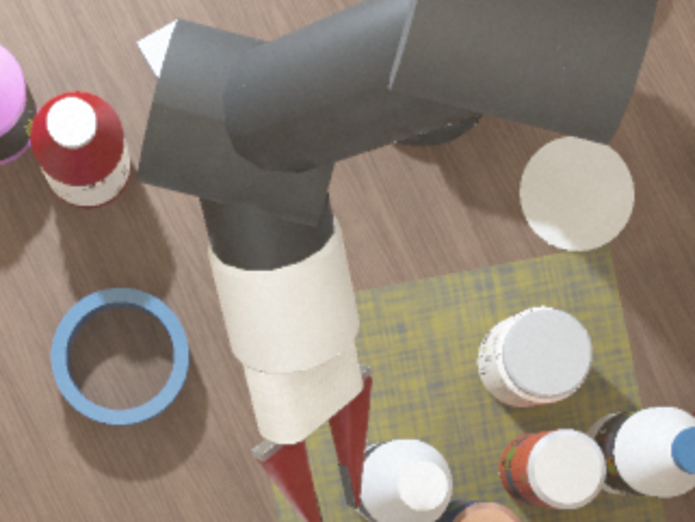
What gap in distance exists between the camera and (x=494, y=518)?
1296 millimetres

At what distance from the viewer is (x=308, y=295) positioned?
103.3 centimetres

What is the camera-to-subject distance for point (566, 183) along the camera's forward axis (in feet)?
4.78

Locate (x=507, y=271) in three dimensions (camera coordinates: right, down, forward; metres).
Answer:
(0.119, 0.008, 1.450)

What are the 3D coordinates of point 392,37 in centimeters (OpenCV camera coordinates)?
(2.0, -9.7, 85.3)

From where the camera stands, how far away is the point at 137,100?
4.737 ft

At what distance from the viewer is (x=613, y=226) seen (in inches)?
57.32

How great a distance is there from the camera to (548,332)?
4.360 feet

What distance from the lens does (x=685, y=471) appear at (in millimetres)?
1220

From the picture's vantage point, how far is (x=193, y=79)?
0.97 m

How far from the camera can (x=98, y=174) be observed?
130.2cm
